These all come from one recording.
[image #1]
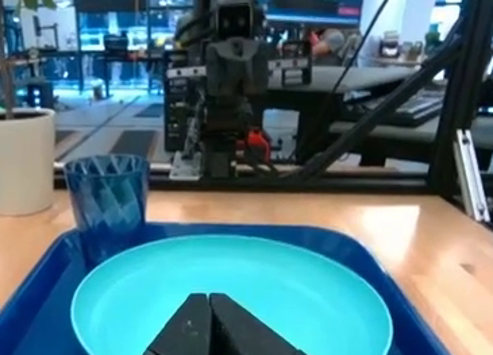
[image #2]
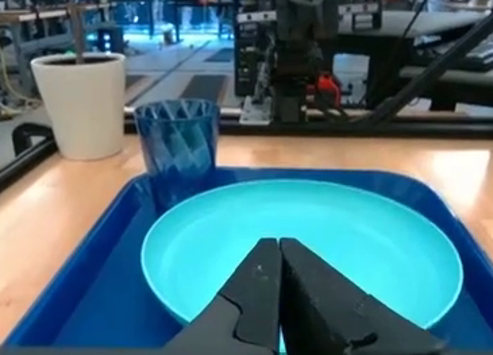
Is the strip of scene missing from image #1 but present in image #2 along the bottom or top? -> bottom
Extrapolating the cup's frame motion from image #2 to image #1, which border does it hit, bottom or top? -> bottom
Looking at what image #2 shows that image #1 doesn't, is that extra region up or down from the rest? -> down
